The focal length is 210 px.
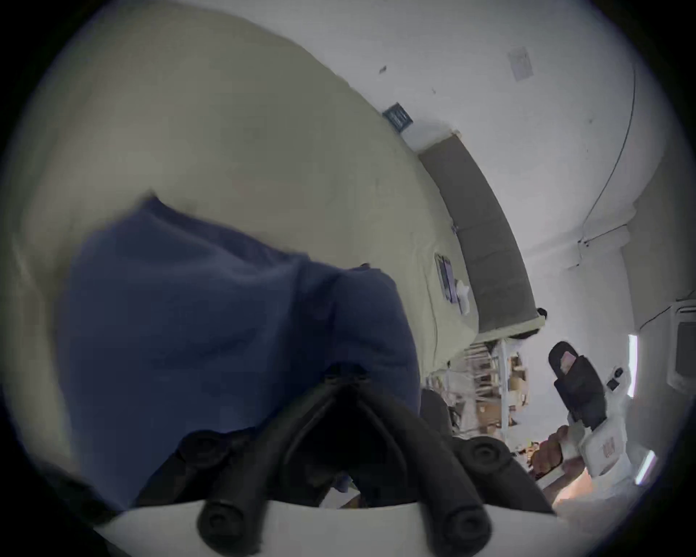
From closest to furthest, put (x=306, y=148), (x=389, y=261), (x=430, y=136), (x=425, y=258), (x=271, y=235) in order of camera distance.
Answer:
(x=271, y=235), (x=306, y=148), (x=389, y=261), (x=425, y=258), (x=430, y=136)

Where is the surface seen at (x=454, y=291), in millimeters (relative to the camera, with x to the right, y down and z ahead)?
(373, 42, 661)

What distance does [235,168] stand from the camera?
0.151 metres

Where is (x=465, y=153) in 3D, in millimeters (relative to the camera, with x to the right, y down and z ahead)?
(669, -719, 909)

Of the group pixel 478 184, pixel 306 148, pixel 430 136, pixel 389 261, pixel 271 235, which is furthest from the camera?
pixel 430 136

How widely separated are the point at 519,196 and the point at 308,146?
2499 millimetres

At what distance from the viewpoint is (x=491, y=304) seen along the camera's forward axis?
748 millimetres

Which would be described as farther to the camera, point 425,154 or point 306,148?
point 425,154

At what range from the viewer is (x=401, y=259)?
37.2 centimetres

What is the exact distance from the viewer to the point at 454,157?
0.946 m

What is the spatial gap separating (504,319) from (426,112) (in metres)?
1.182

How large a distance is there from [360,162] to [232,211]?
0.310m

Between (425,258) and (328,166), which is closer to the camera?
(328,166)

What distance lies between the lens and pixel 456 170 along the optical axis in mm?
929

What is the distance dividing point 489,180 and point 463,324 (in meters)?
1.599

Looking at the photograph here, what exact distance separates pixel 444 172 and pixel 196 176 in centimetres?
119.3

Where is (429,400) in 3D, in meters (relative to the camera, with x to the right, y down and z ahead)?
(0.145, 0.217, 0.310)

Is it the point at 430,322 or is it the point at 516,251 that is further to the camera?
the point at 516,251

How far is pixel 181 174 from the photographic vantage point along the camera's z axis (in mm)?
111

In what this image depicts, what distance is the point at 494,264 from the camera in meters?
0.760

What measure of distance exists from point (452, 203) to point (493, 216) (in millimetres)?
226

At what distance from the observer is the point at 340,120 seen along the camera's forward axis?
0.375 meters

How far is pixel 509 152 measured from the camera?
3.639 ft
